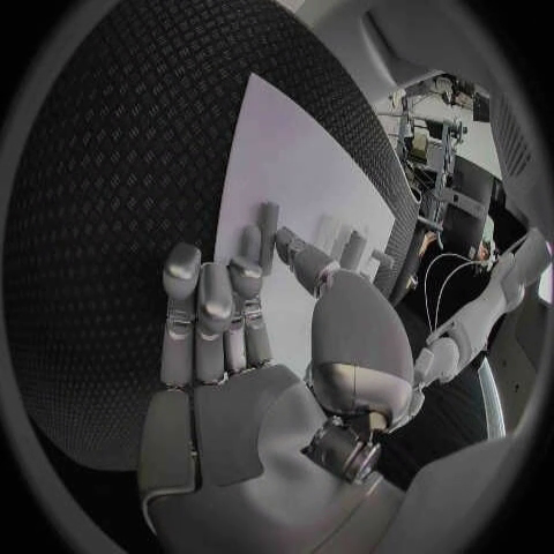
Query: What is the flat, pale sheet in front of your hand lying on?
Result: The pale sheet is lying on a dark surface with a raised tread pattern.
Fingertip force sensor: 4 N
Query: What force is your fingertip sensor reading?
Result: 4 N
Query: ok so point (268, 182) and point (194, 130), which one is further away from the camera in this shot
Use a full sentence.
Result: Comparing point (194, 130) and point (268, 182), the more distant object is point (268, 182).
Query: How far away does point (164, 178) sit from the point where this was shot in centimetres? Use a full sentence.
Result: Looking through the camera, point (164, 178) is about 8.0 cm away.
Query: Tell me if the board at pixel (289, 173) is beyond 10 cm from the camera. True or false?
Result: true
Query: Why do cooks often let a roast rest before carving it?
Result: Resting lets the juices settle back into the meat, so less is lost when it is cut.
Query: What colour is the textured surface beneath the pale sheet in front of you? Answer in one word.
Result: Black
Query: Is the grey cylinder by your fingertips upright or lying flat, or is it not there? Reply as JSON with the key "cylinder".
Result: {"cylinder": "upright"}
